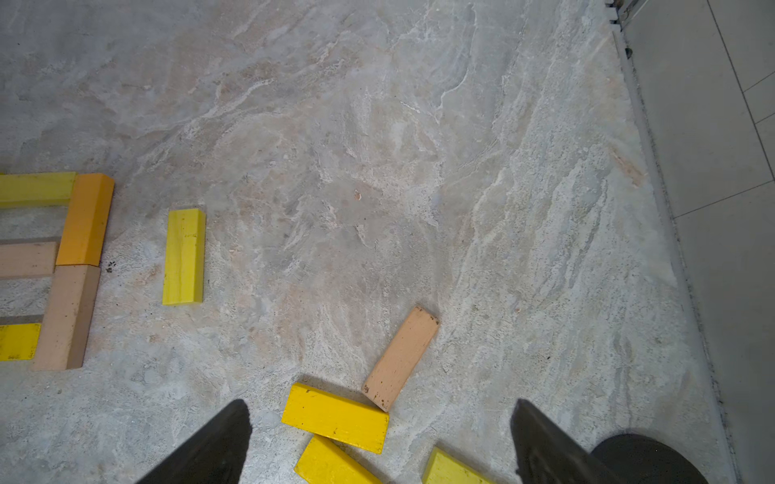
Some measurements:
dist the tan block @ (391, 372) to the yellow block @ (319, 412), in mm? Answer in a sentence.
In the real scene, the tan block @ (391, 372) and the yellow block @ (319, 412) are separated by 72mm, point to point.
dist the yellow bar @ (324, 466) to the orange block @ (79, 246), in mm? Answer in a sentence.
In the real scene, the yellow bar @ (324, 466) and the orange block @ (79, 246) are separated by 310mm, point to point.
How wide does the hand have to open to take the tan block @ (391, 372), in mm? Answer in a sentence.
A gripper closing on the tan block @ (391, 372) needs an opening of about 29mm.
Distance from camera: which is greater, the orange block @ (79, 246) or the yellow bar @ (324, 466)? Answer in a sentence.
Given the orange block @ (79, 246) and the yellow bar @ (324, 466), the farther one from the lens is the orange block.
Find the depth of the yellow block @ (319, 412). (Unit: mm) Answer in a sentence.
Seen from the camera, the yellow block @ (319, 412) lies at a depth of 240mm.
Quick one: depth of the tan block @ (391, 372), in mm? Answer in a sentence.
By my estimate, the tan block @ (391, 372) is 249mm from the camera.
